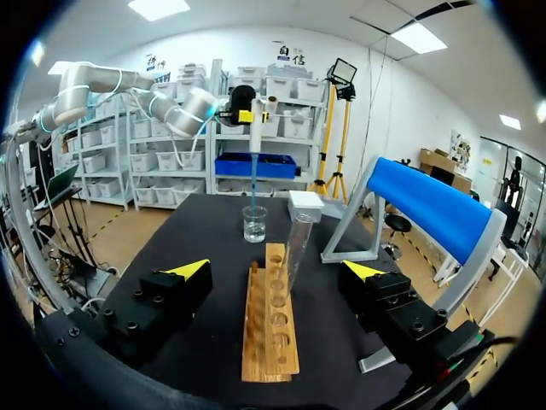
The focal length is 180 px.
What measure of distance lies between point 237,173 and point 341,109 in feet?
5.30

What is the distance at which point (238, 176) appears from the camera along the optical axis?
6.026 ft

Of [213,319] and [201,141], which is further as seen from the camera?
[201,141]

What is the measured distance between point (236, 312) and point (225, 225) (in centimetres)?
30.6

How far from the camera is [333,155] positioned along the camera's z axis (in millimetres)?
2337

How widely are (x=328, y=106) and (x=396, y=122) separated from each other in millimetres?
1527

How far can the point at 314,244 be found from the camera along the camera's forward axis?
1.583 ft

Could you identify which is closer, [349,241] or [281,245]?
[281,245]

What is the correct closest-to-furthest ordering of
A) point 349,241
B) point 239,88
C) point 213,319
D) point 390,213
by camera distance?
1. point 213,319
2. point 239,88
3. point 349,241
4. point 390,213

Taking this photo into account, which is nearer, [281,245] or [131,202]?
[281,245]

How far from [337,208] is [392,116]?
8.483 ft

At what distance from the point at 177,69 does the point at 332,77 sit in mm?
2081

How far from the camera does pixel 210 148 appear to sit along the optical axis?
5.725 feet

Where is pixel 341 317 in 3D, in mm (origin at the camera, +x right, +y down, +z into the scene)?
(120, 216, 265)

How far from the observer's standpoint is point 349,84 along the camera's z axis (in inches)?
59.19

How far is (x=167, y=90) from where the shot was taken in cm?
147.5

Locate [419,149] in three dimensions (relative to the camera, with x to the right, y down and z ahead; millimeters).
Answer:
(2558, -917, 2385)

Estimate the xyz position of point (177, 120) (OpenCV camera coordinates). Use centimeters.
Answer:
(-31.6, -25.3, 47.2)

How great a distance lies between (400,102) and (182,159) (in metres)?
3.28

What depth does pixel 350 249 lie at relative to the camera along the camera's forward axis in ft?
1.53

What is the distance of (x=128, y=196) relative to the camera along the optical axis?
1970 millimetres

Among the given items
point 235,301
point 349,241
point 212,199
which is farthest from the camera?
point 212,199

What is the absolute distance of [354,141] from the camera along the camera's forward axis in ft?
7.52
